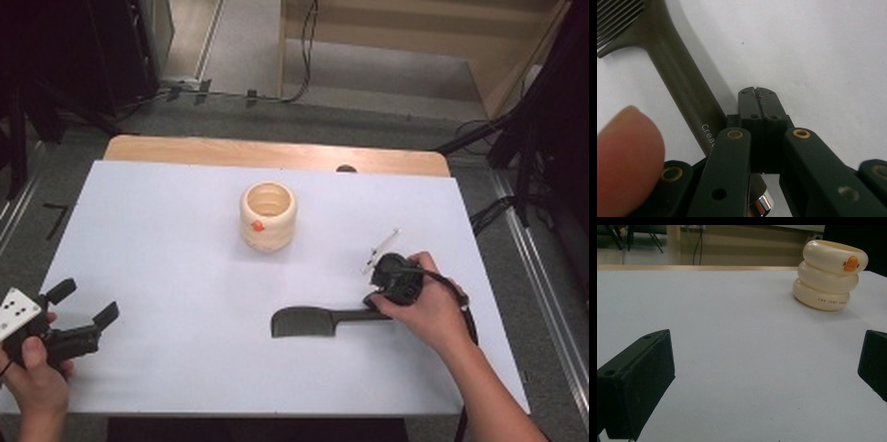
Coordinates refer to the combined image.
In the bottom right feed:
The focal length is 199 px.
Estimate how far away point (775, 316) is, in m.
0.31
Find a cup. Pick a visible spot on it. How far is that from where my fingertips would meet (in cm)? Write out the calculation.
Where the fingertips would meet: at (761, 347), depth ≈ 11.4 cm
Cup: at (830, 275), depth ≈ 30.8 cm
Ahead = object depth - fingertip depth = 30.8 - 11.4 = 19.4 cm
Right of the fingertips ≈ 12.4 cm
Down from the fingertips ≈ -10.0 cm
Distance = √(ahead² + right² + down²) = √(19.4² + 12.4² + (-10.0)²) = 25.1 cm
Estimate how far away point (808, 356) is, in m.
0.24
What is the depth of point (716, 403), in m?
0.17
